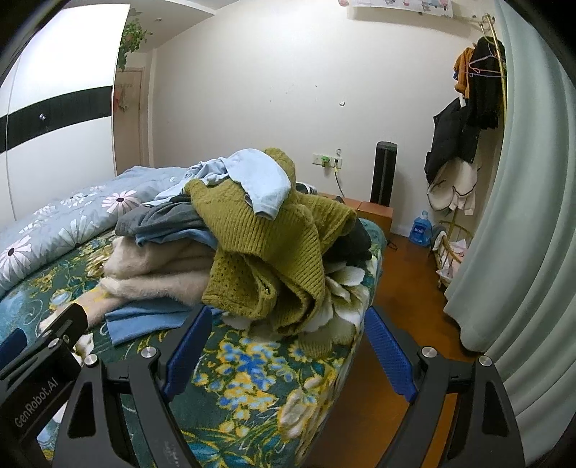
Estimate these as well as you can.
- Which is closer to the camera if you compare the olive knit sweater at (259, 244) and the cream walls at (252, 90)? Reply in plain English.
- For the olive knit sweater at (259, 244) versus the cream walls at (252, 90), closer to the camera is the olive knit sweater.
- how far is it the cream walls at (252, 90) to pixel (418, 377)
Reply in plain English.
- Between the cream walls at (252, 90) and pixel (418, 377), the distance is 2262 millimeters.
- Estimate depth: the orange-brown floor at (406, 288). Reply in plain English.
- The range from the camera to the orange-brown floor at (406, 288) is 1106 millimeters.
